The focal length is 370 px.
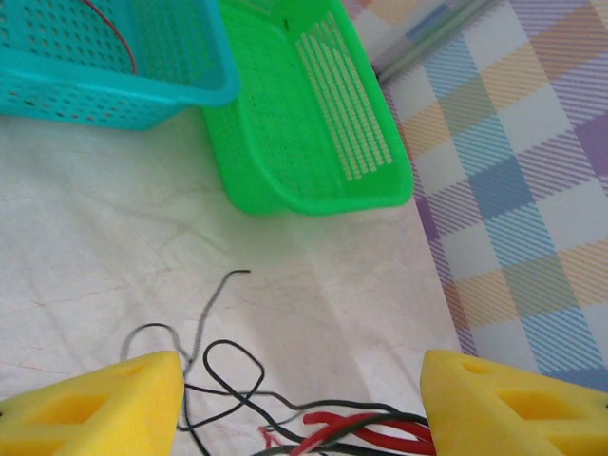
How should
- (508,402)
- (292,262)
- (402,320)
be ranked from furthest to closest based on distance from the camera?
(402,320) → (292,262) → (508,402)

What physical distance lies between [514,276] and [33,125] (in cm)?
68.6

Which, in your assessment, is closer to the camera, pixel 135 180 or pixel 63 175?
pixel 63 175

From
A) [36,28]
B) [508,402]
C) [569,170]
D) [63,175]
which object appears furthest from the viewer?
[569,170]

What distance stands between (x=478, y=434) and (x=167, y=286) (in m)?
0.292

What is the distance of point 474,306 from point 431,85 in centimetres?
44.4

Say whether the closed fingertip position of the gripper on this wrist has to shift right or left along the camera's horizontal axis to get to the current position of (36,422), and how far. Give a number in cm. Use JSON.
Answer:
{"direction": "left", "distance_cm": 4.5}

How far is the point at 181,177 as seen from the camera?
1.208ft

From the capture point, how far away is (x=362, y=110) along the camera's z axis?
0.514 m

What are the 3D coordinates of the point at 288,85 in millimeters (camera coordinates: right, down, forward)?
(-15, -208, 537)

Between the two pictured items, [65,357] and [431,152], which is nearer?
[65,357]

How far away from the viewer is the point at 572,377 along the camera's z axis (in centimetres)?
56.2

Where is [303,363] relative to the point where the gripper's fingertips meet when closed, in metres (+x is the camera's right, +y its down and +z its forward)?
(0.004, 0.103, 0.292)

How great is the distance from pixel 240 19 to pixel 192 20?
0.220 metres

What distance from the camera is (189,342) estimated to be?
314mm

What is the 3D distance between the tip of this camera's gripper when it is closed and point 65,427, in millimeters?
51

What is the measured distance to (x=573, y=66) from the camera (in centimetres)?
58.2

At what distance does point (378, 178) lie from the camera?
0.498 m

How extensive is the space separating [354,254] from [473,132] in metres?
0.376

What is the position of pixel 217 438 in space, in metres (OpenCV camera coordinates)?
(-0.066, 0.170, 0.301)

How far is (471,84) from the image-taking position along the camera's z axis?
696 mm

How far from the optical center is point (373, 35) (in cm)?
72.4

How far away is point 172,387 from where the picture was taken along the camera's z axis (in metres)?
0.087

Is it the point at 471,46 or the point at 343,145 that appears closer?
the point at 343,145

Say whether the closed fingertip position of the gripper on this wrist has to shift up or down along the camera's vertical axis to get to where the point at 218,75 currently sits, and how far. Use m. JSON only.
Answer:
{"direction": "up", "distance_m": 0.162}

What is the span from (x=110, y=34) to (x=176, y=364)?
0.389 meters

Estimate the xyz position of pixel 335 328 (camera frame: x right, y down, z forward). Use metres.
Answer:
(0.043, 0.115, 0.434)
